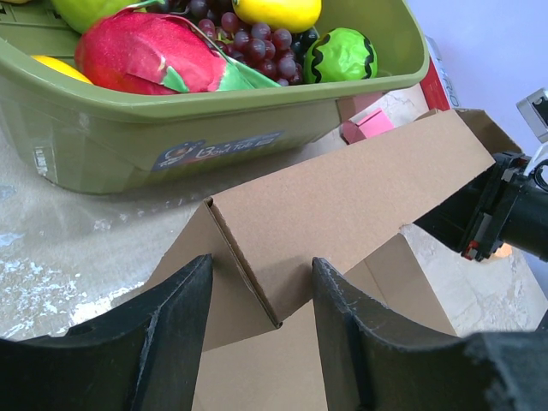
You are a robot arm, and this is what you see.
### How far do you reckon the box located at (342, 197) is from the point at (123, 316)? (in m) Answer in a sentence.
Between the box located at (342, 197) and the point at (123, 316), the distance is 0.12 m.

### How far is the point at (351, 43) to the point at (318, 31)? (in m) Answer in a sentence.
The point at (351, 43) and the point at (318, 31) are 0.11 m apart.

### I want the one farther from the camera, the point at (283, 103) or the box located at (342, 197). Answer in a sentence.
Given the point at (283, 103) and the box located at (342, 197), the farther one from the lens is the point at (283, 103).

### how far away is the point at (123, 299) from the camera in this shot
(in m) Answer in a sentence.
Along the camera's viewing axis, the point at (123, 299) is 0.27 m out.

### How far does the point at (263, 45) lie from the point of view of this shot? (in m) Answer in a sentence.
The picture puts the point at (263, 45) at a depth of 0.31 m.

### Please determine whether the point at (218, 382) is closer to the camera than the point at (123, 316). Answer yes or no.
No.

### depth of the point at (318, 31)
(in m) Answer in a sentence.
Along the camera's viewing axis, the point at (318, 31) is 0.42 m out.

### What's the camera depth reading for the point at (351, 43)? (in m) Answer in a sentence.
Seen from the camera, the point at (351, 43) lies at a depth of 0.34 m.

